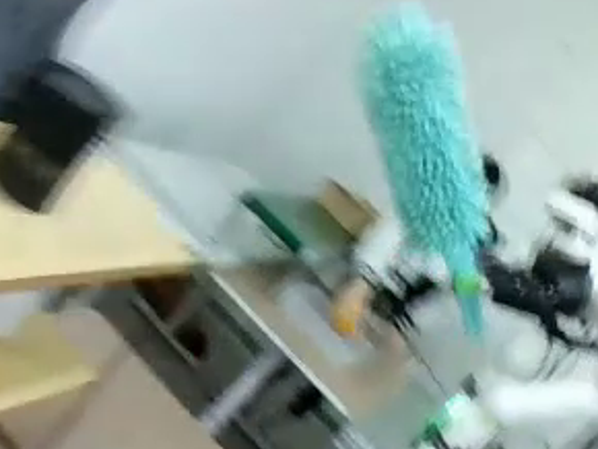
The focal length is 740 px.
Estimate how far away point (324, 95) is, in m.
4.11
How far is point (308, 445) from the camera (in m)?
2.95
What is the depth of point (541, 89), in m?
3.62
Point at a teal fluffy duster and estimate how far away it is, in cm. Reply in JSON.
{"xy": [413, 91], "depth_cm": 70.1}
